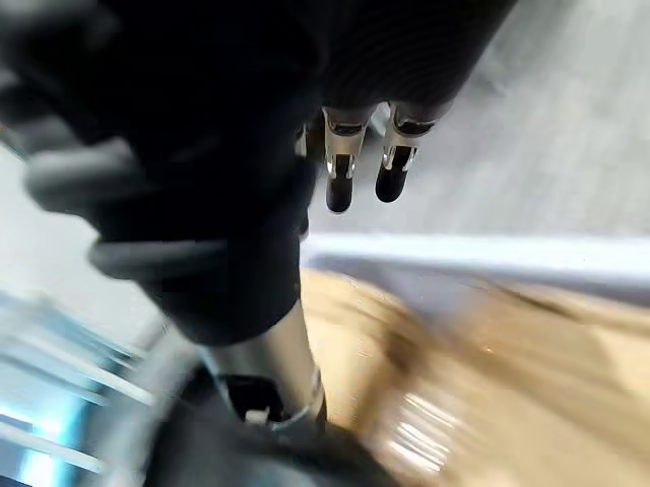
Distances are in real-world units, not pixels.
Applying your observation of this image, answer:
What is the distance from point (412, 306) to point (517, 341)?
0.243ft

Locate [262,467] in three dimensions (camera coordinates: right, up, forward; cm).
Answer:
(-3.1, -12.3, 18.0)

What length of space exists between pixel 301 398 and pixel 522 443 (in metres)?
0.129

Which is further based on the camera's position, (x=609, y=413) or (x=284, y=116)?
(x=609, y=413)

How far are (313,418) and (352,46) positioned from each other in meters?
0.127

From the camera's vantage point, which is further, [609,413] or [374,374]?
[374,374]

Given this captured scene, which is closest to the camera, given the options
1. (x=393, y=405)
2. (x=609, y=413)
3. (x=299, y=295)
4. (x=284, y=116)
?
(x=284, y=116)

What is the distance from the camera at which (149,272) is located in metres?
0.073

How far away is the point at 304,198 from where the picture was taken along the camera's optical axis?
0.266ft

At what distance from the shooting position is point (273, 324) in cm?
9.6

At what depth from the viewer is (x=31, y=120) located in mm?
55

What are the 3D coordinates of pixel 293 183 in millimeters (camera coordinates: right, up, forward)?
(-6, 18, 74)

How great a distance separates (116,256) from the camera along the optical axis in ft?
0.234

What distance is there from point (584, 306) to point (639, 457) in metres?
0.074

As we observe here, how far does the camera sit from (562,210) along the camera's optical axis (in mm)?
594

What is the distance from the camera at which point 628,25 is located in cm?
79.4

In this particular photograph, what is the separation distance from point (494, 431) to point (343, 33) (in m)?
0.203

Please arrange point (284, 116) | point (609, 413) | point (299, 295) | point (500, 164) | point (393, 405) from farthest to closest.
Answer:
point (500, 164) → point (393, 405) → point (609, 413) → point (299, 295) → point (284, 116)

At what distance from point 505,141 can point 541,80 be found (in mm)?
248

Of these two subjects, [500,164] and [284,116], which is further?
[500,164]

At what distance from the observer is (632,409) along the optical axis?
0.141 meters

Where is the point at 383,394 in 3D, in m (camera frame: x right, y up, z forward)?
(0.045, -0.093, 0.208)

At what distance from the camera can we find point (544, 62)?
3.023 ft
